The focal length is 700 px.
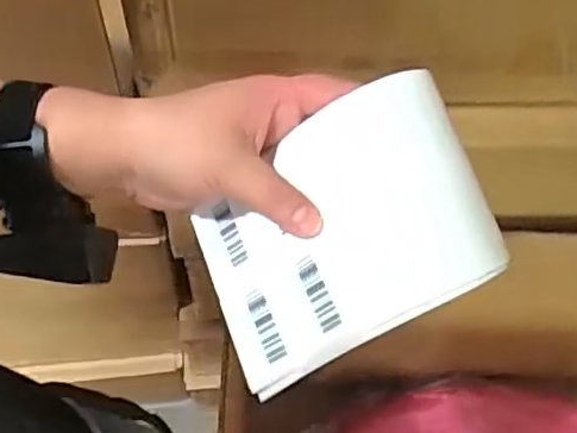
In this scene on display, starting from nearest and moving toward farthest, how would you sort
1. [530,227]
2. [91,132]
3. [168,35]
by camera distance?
[91,132] → [168,35] → [530,227]

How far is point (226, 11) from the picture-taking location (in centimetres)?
49.6

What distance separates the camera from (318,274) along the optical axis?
325 mm

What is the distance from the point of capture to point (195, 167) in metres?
0.320

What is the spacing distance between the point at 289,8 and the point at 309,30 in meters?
0.027

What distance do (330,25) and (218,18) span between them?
0.270 feet

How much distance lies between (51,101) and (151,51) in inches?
6.58

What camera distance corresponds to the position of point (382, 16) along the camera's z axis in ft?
1.685

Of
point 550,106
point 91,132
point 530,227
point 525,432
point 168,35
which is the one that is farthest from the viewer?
point 525,432

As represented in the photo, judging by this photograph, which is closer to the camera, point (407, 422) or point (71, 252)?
point (71, 252)

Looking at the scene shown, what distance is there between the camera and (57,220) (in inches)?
13.88

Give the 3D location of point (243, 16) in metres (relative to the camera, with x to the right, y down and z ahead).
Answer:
(-0.032, -0.143, 0.500)

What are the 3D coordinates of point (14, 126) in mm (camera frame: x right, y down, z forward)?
(-129, -42, 329)

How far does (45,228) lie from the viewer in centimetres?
35.4

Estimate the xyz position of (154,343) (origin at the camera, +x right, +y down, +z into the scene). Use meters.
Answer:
(-0.203, 0.191, 1.056)

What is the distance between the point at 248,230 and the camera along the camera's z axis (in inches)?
13.83

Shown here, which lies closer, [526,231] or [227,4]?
[227,4]

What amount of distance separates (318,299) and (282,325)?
0.075ft

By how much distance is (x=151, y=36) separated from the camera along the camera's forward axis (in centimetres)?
47.6

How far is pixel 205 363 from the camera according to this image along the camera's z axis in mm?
1110

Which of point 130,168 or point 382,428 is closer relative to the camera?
point 130,168

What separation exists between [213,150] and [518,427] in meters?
0.773

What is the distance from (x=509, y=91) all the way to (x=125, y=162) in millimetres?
360
